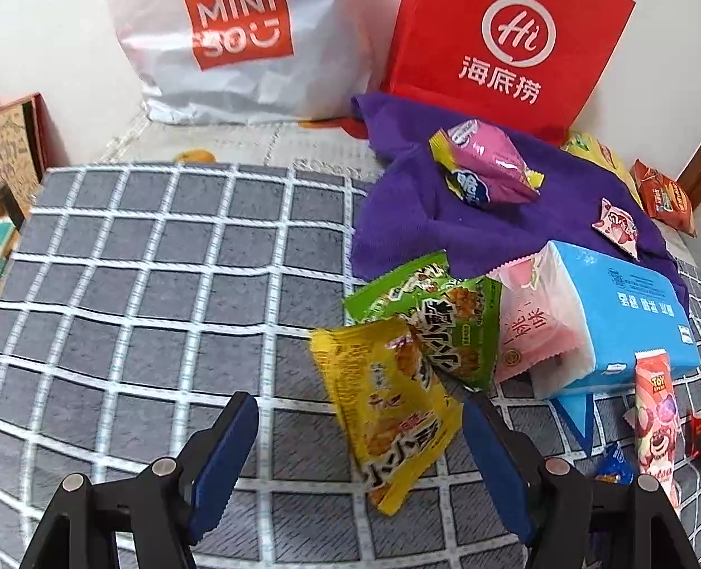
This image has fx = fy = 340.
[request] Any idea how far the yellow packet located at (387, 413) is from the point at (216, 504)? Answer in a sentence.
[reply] The real-world distance between the yellow packet located at (387, 413) and the point at (216, 504) is approximately 7.3 cm.
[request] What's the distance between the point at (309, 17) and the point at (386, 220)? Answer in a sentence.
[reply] Going straight from the point at (309, 17) to the point at (386, 220) covers 19.8 cm.
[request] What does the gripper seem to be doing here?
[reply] Reaching for a snack packet
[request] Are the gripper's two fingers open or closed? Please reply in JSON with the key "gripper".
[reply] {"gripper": "open"}
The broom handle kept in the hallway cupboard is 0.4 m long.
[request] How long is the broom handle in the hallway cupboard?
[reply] 0.4 m
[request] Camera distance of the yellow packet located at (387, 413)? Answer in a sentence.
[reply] Seen from the camera, the yellow packet located at (387, 413) lies at a depth of 12.3 cm.
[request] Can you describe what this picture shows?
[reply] A two-fingered gripper hovers over a grey checked cloth scattered with colourful snack packets, with a purple cloth, a blue and white package and two shopping bags further back.
